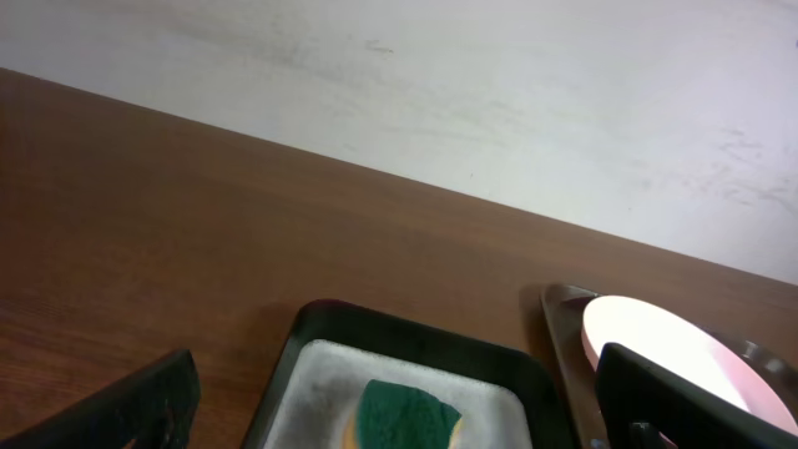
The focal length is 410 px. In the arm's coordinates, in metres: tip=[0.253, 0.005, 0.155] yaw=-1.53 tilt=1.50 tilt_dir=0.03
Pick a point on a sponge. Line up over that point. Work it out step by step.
Sponge: at (403, 419)
Going straight down, the gripper lands: below the picture
Offset right in the picture ≈ 0.042 m
Offset up in the picture ≈ 0.084 m
Picture right, in the arm's axes = (cos(yaw), sin(yaw)) = (cos(-1.53), sin(-1.53)) = (0.041, -0.999)
Picture up, in the arm's axes = (-sin(yaw), cos(yaw)) = (0.999, 0.041)
Move = offset right · picture right + offset up · picture up = 0.042 · (0.041, -0.999) + 0.084 · (0.999, 0.041) = (0.086, -0.039) m
Goal = tip + move = (0.253, 0.005) + (0.086, -0.039) = (0.339, -0.034) m
Distance to move = √(0.086² + (-0.039)²) = 0.094 m
Lined up before moving (within 0.02 m)? 0.094 ≥ 0.02, so no
